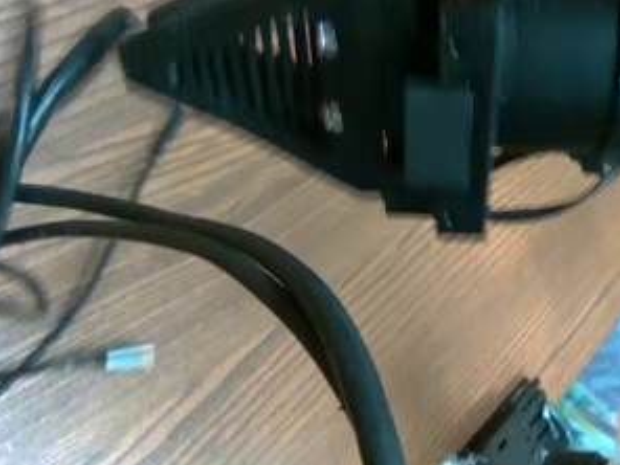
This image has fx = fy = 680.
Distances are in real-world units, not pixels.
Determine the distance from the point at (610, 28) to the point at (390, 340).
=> 44 cm
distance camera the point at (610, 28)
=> 16 cm
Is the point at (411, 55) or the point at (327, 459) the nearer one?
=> the point at (411, 55)
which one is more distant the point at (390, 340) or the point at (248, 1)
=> the point at (390, 340)
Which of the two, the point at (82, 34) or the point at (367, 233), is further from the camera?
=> the point at (367, 233)
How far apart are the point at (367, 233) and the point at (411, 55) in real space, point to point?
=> 41 cm
